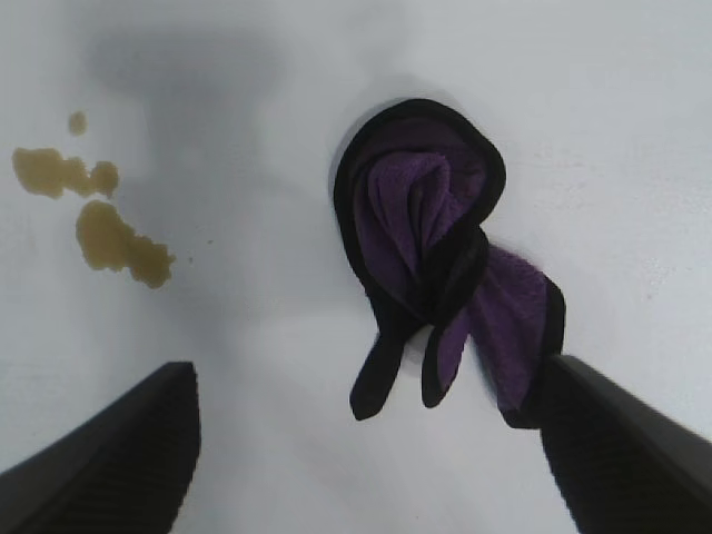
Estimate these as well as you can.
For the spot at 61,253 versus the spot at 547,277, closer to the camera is the spot at 547,277.
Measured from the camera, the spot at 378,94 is 0.28 meters away.
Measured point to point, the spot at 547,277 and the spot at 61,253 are 0.26 meters apart.
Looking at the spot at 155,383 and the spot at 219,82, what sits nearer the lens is the spot at 155,383.
